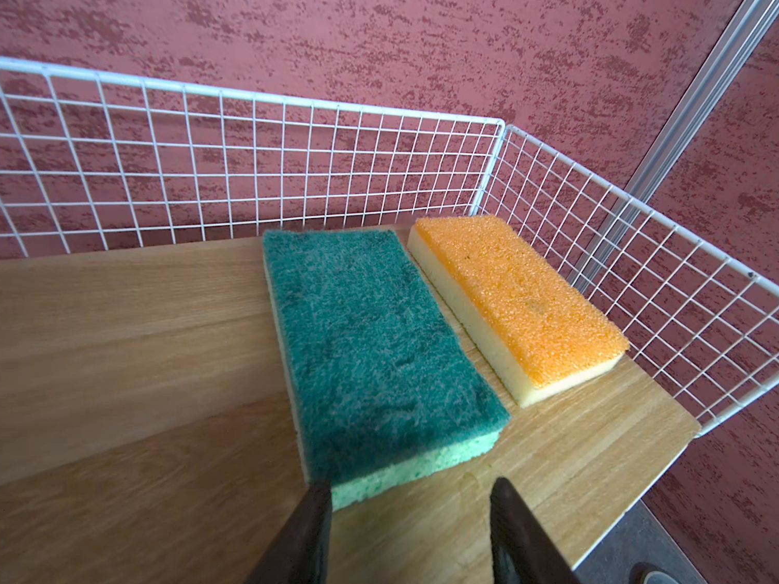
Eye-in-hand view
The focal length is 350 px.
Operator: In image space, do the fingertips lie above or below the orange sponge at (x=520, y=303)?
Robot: The fingertips appear below the orange sponge at (x=520, y=303) in the frame.
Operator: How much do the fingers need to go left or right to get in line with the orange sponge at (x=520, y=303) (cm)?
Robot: Approximately 5.8 centimeters right.
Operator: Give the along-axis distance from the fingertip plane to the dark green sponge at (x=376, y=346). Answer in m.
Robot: The dark green sponge at (x=376, y=346) is 0.050 meters ahead.
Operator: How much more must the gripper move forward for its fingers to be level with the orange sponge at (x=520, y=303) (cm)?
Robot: 9.6 centimeters forward.
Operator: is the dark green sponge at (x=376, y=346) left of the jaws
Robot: Yes
